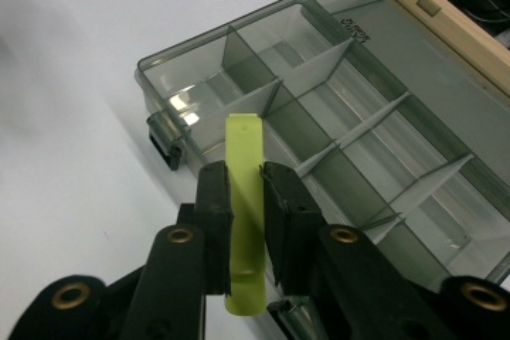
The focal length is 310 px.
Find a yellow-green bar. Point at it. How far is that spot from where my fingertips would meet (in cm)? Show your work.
Where the fingertips would meet: pixel (243, 187), depth ≈ 11.2 cm
Yellow-green bar: pixel (245, 303), depth ≈ 9.2 cm
Ahead = object depth - fingertip depth = 9.2 - 11.2 = -2.0 cm
Right of the fingertips ≈ -0.1 cm
Down from the fingertips ≈ 3.4 cm
Total distance = √(ahead² + right² + down²) = √((-2.0)² + (-0.1)² + 3.4²) = 3.9 cm
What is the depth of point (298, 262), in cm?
7.7
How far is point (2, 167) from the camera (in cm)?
17.9
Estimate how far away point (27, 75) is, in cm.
20.5
